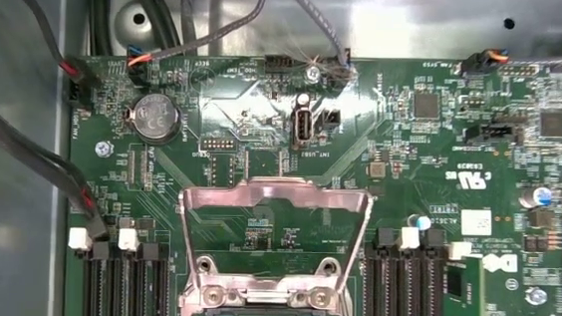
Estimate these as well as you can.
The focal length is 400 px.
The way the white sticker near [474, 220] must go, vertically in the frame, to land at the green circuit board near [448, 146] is up.
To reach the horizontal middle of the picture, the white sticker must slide left.
